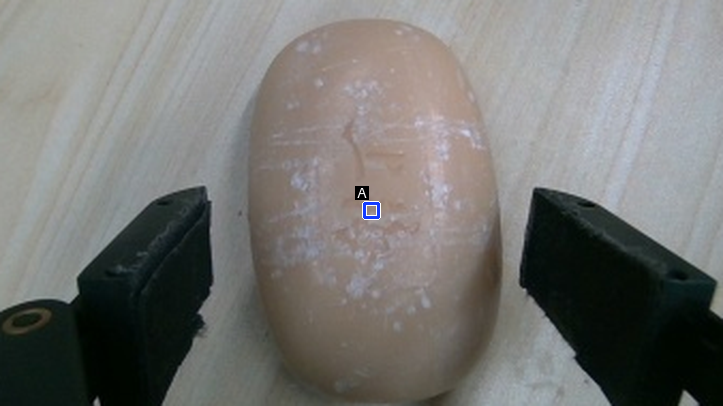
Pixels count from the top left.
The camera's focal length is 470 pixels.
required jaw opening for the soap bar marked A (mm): 56
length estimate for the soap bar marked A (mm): 89
